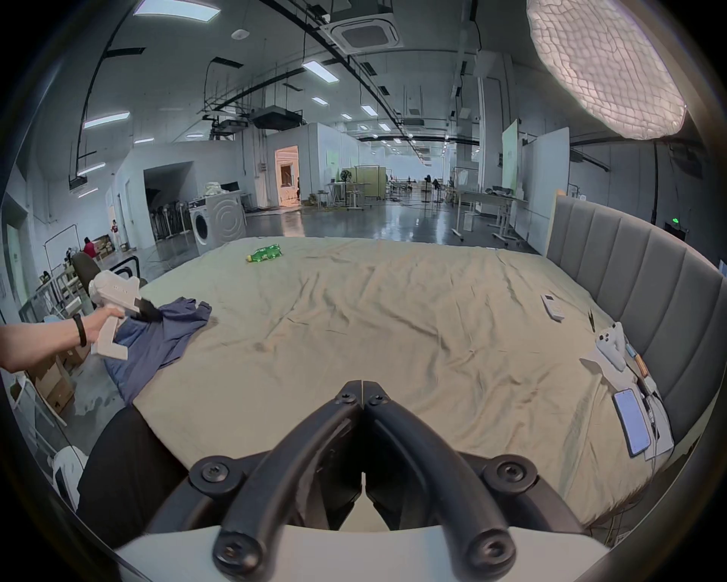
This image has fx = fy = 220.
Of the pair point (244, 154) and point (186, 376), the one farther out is point (244, 154).
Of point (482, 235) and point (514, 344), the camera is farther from point (482, 235).
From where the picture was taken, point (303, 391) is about 32.8 centimeters away.
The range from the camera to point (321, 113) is 585.3 centimeters.
